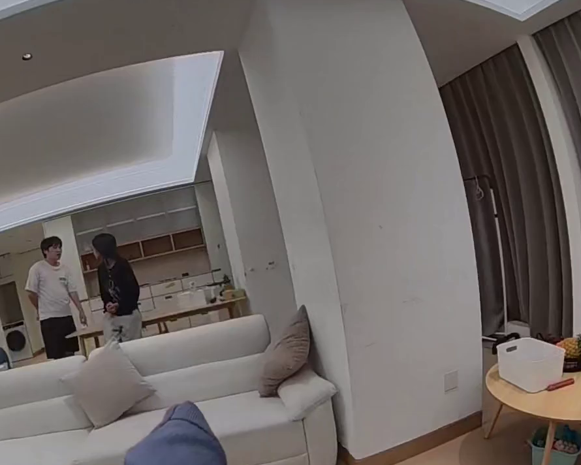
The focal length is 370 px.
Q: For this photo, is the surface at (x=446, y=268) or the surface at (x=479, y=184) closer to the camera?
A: the surface at (x=446, y=268)
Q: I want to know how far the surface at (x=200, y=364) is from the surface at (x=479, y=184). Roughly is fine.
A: around 2.8 m
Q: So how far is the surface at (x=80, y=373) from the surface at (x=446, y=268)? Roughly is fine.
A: around 2.0 m
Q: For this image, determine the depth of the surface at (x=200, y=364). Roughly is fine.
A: around 2.0 m
